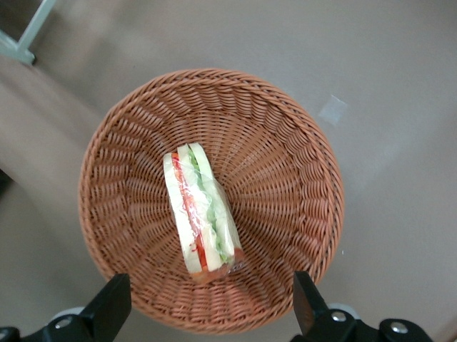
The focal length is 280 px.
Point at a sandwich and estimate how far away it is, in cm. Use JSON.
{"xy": [201, 214], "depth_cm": 25.7}
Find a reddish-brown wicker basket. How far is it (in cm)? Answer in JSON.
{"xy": [285, 185], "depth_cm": 33.1}
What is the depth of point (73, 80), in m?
0.36
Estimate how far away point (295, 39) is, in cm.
32.9
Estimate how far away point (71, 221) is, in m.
0.38
